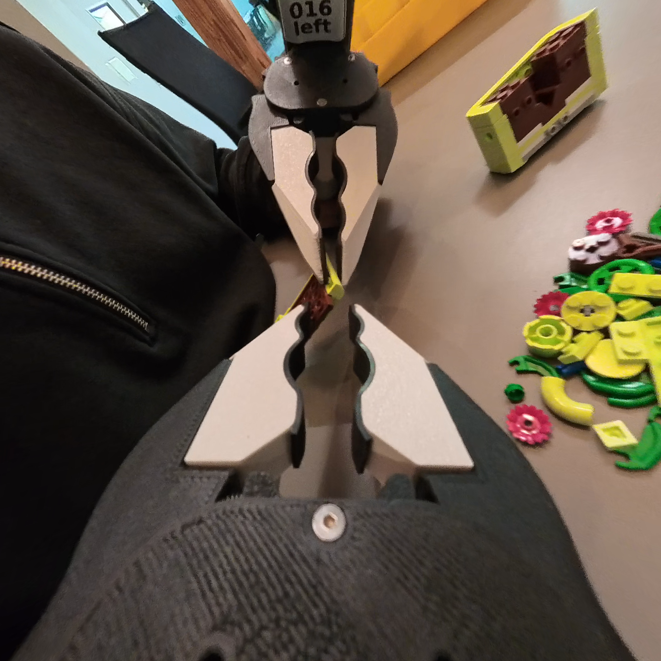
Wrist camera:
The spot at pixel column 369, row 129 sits 6.7 inches from the camera.
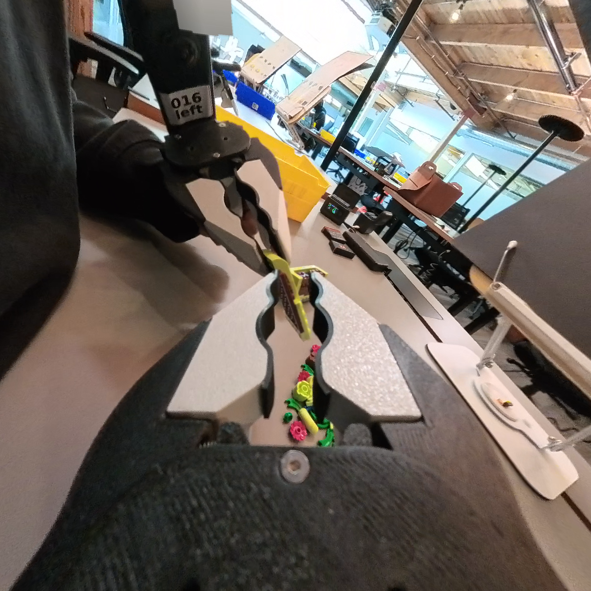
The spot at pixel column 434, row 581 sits 1.5 inches from the camera.
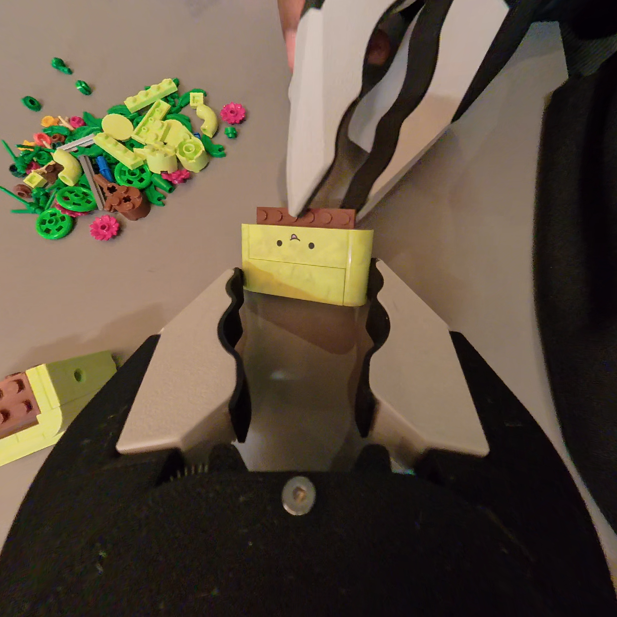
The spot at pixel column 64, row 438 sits 2.5 inches from the camera.
